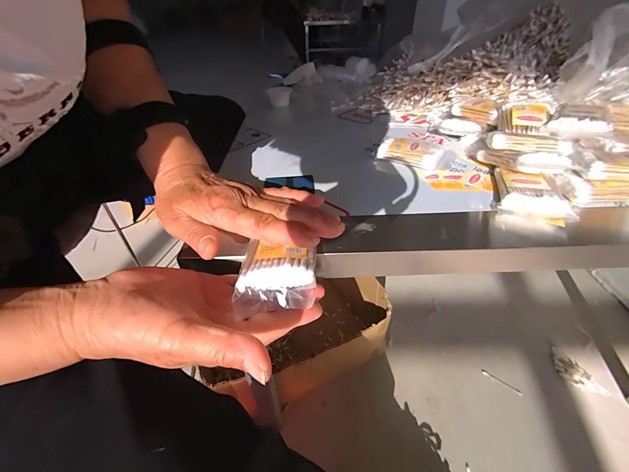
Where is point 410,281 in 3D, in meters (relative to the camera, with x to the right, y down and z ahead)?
(0.272, 0.128, 0.833)

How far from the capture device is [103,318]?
0.16 m

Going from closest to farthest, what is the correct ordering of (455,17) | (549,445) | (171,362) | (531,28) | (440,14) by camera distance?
(171,362)
(549,445)
(531,28)
(455,17)
(440,14)

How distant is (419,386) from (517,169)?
1.595ft

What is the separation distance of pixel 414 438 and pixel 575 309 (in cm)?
54.5

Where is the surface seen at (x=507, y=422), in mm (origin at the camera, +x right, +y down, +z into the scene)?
(367, 354, 560)

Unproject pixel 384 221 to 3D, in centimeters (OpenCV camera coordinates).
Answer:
(7.2, -1.5, 30.0)

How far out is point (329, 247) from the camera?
268 millimetres

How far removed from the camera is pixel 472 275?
2.816 ft

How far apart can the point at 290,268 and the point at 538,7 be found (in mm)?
824

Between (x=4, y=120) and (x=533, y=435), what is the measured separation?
0.81 meters

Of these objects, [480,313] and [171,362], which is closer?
[171,362]

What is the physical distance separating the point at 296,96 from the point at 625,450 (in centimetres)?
94.3

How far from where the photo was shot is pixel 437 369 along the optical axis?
0.64 metres

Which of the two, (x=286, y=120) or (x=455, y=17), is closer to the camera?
(x=286, y=120)

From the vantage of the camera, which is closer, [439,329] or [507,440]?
[507,440]

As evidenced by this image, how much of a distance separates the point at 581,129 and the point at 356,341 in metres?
0.46

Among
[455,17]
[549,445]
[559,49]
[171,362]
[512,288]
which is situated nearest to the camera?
[171,362]

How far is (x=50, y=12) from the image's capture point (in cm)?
15.8

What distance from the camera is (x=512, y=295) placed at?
0.81 meters

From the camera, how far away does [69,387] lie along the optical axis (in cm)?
17.3

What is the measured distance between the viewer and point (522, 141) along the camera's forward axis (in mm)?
325

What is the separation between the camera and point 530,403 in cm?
58.6
